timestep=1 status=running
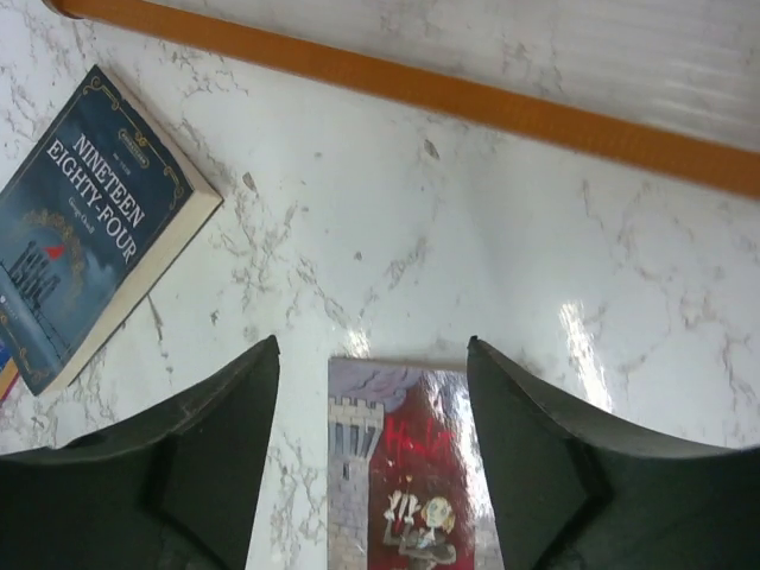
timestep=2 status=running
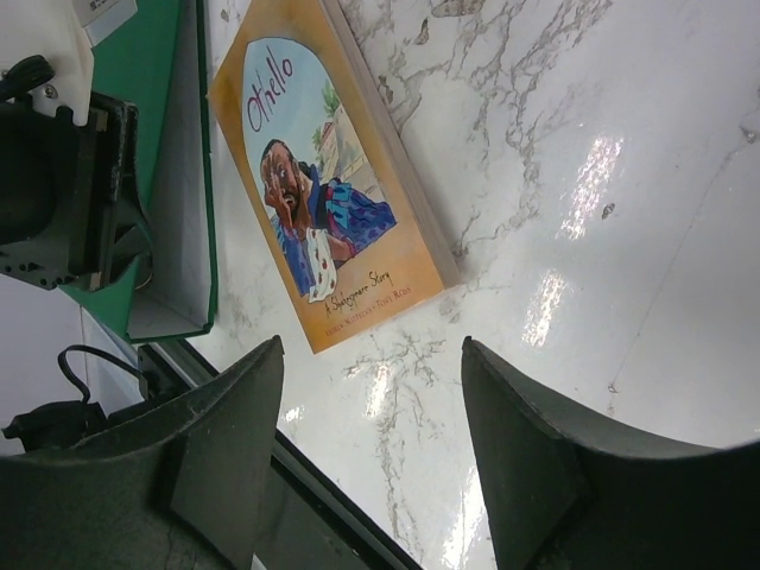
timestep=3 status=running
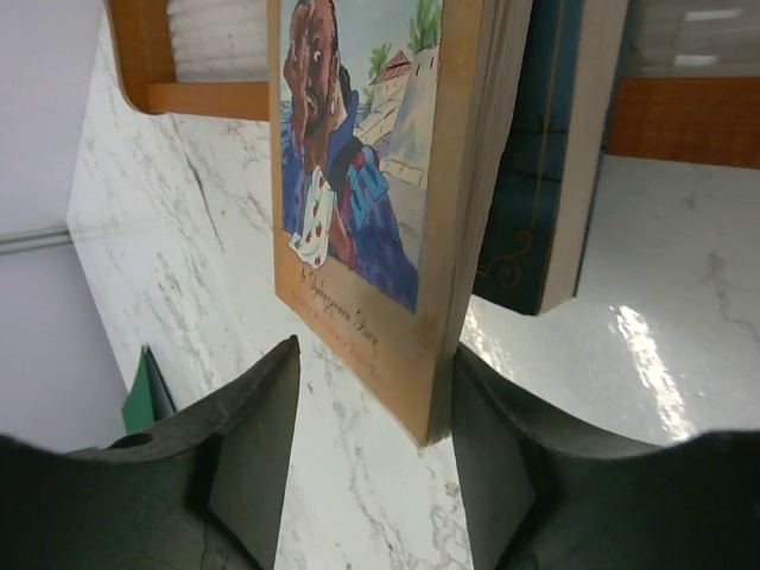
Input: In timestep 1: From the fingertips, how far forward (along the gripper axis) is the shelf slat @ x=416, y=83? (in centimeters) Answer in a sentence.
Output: The fingertips would draw level with the shelf slat @ x=416, y=83 after a forward move of 17.7 cm.
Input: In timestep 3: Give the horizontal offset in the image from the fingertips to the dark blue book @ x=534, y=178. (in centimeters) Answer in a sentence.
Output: Measured left/right from the fingertips, the dark blue book @ x=534, y=178 sits 4.2 cm to the right.
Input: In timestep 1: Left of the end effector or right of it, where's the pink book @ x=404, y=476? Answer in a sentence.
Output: Horizontally, the pink book @ x=404, y=476 is offset from the gripper to the right.
